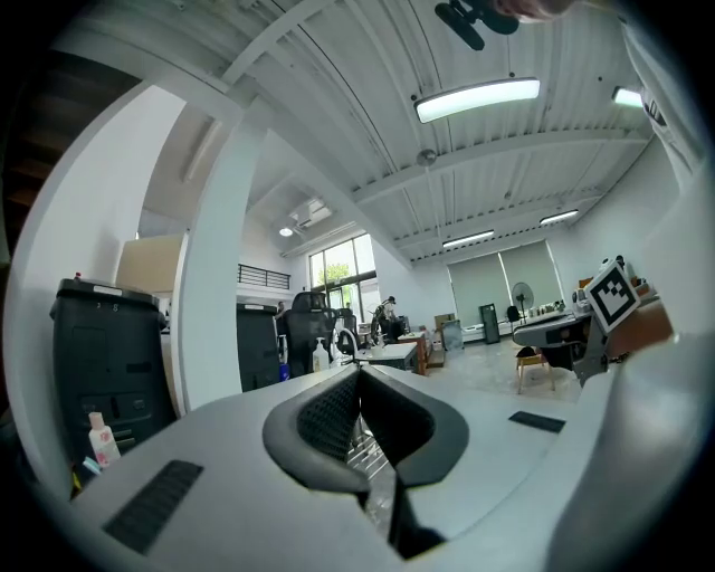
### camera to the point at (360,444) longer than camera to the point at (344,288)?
no

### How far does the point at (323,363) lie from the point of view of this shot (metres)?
1.01

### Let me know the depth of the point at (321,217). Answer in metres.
6.41

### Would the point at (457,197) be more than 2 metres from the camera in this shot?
yes

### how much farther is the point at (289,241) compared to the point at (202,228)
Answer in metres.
6.87

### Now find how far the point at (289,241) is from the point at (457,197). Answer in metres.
6.92

